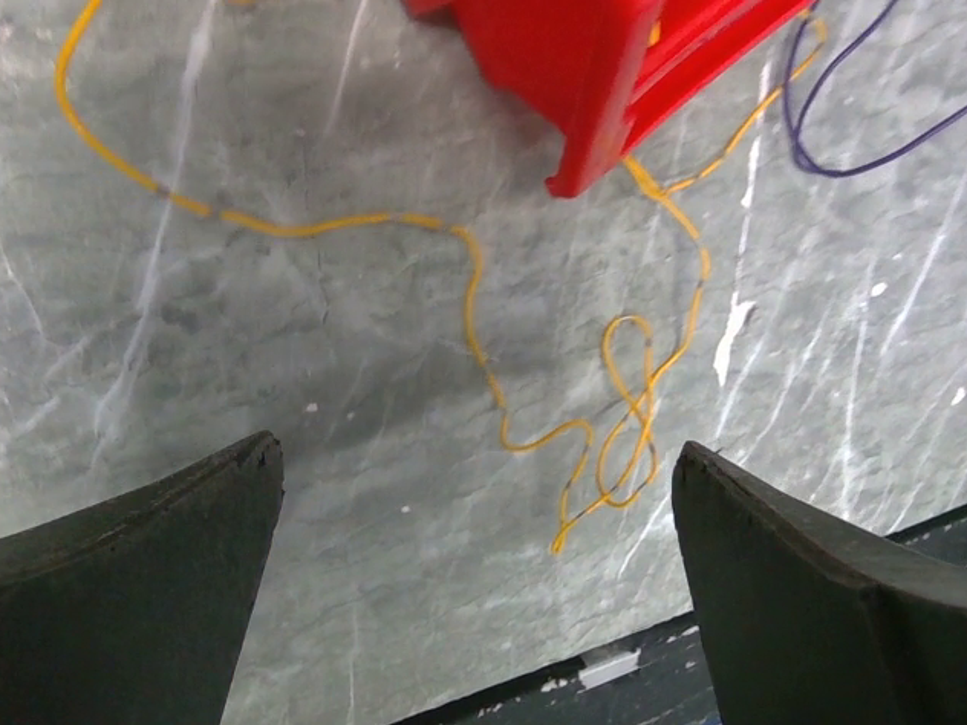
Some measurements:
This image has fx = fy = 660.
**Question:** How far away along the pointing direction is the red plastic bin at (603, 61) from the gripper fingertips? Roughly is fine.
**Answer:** Counting only the direction the gripper points, the red plastic bin is ahead of the jaw tips by 28 millimeters.

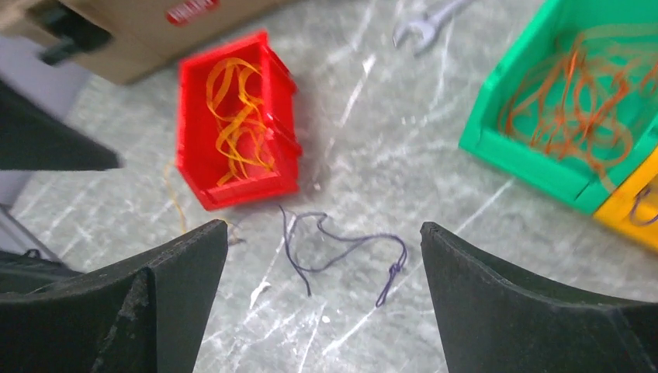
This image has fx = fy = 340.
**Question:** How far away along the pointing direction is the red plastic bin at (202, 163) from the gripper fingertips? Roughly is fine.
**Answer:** Counting only the direction the gripper points, the red plastic bin at (202, 163) is ahead of the jaw tips by 188 millimeters.

